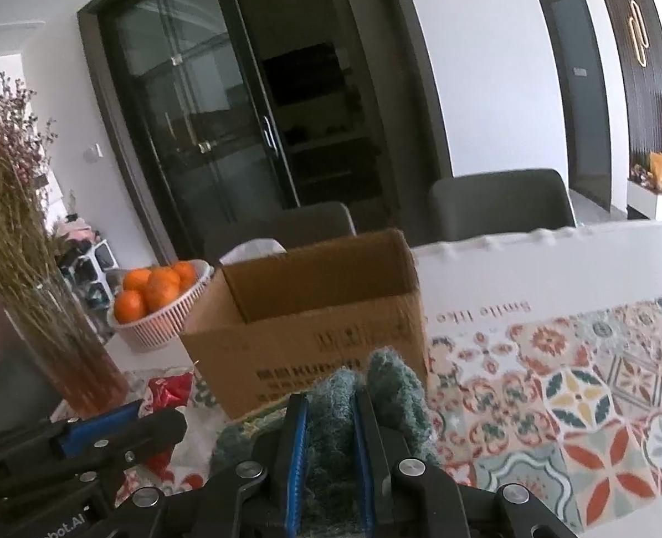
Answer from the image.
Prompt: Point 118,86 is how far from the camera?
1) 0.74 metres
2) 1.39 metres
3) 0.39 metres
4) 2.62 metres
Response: 2) 1.39 metres

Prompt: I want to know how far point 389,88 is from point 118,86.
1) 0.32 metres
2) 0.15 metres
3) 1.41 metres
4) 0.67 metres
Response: 3) 1.41 metres

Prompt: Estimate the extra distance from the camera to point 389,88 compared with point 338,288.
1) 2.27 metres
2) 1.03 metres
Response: 2) 1.03 metres

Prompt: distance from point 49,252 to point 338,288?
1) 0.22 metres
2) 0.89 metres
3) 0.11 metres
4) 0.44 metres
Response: 4) 0.44 metres

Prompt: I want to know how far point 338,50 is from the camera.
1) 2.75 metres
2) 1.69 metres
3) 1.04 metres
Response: 1) 2.75 metres

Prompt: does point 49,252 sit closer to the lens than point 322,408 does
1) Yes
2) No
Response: 2) No

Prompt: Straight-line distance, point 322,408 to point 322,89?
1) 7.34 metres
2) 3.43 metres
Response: 2) 3.43 metres

